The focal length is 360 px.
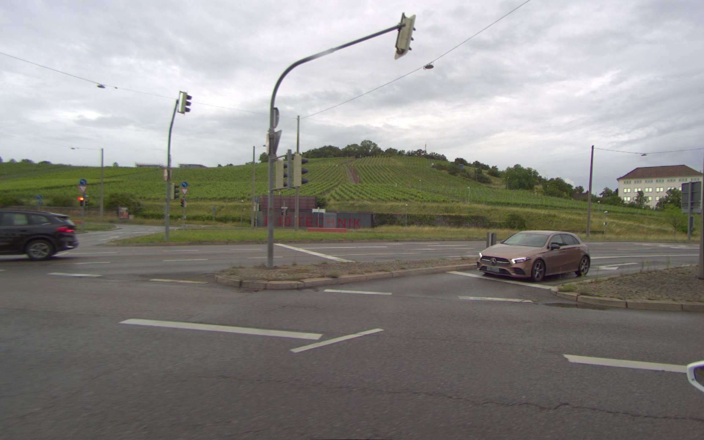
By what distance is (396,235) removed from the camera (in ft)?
84.8

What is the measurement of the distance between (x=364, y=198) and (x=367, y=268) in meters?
59.6

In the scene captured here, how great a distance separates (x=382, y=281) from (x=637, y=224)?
248ft

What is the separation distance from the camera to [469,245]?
2175cm

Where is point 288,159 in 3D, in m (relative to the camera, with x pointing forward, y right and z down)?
(9.54, -1.75, -1.60)

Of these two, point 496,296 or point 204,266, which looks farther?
point 204,266

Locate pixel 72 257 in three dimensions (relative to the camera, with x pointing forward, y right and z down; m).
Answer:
(12.31, -9.64, 1.13)

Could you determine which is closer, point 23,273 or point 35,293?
point 35,293

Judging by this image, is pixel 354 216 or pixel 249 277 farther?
pixel 354 216

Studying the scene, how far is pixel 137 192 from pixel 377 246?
75.8 m

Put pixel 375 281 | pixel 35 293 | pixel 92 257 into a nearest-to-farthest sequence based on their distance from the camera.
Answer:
pixel 35 293
pixel 375 281
pixel 92 257

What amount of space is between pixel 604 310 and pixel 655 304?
45.3 inches

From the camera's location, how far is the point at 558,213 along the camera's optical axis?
225ft

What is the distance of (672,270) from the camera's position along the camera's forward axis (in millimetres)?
11730

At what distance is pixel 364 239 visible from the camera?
24.4 meters

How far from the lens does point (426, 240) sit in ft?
79.5

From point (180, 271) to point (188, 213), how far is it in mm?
59416

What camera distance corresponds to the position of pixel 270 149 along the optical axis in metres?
10.4

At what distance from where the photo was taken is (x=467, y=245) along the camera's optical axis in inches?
833

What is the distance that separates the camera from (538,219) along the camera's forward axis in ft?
213

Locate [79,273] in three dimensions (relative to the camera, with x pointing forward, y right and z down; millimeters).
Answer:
(9053, -6898, 1222)

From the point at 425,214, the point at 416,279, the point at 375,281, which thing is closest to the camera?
the point at 375,281

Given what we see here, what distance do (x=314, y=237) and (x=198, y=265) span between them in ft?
40.1
